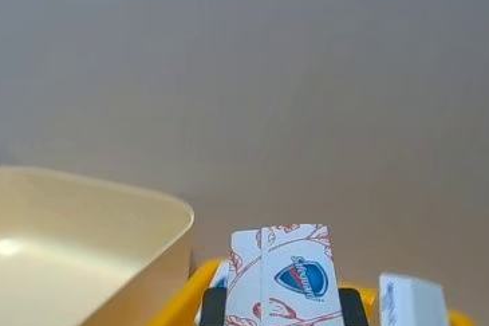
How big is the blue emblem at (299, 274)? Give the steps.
True size ≈ 1.4 cm
Endpoints: (284, 267), (326, 288)
Size in the image = √((326 - 284)² + (288 - 267)²) = 47 px
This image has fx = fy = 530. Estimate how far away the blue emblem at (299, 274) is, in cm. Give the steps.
Distance = focal length · true size / size in the image = 530 · 1.4 / 47 = 15.8 cm
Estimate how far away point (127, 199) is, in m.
0.467
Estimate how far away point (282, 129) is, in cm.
39.9
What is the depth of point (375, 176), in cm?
38.5
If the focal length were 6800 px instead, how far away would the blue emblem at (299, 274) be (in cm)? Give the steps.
Distance = focal length · true size / size in the image = 6800 · 1.4 / 47 = 202.6 cm
